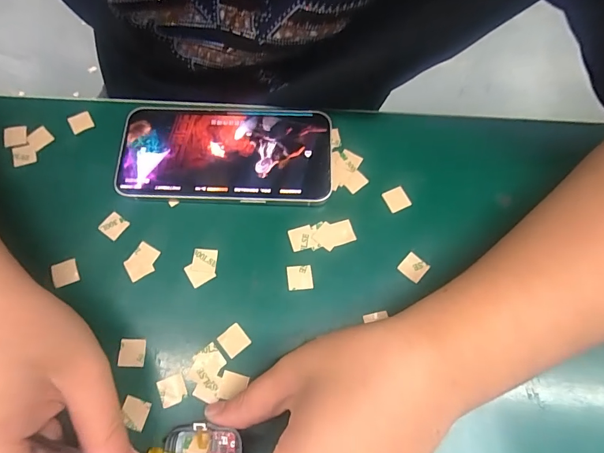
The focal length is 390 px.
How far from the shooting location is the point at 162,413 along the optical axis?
212 millimetres

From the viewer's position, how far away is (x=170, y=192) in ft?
0.833

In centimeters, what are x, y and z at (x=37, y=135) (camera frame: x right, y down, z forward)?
(-19.2, -6.6, 26.9)

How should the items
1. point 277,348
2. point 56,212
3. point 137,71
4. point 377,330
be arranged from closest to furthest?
point 377,330
point 277,348
point 56,212
point 137,71

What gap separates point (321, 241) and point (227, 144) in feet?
0.309

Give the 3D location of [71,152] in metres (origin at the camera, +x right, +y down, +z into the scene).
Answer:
(-0.167, -0.053, 0.270)

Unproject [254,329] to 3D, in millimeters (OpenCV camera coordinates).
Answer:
(-30, 63, 234)

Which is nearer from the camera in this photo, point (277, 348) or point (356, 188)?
point (277, 348)

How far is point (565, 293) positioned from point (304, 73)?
208 mm

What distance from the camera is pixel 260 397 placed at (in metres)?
0.193

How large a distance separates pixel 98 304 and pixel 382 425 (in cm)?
17.5

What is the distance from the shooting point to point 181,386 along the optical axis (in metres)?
0.217

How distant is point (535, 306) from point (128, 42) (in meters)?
0.306

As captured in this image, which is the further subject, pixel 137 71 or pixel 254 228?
pixel 137 71

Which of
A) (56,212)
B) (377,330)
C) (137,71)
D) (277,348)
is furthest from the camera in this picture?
(137,71)

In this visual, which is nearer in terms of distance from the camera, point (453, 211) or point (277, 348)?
point (277, 348)

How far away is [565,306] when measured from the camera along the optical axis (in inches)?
7.69

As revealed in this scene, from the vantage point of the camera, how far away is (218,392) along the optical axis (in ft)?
0.716

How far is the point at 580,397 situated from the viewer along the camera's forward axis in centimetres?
23.6

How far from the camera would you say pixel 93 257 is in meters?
0.241

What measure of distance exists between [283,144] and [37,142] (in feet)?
0.584

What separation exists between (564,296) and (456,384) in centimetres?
6.8

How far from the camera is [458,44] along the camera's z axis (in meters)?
0.228
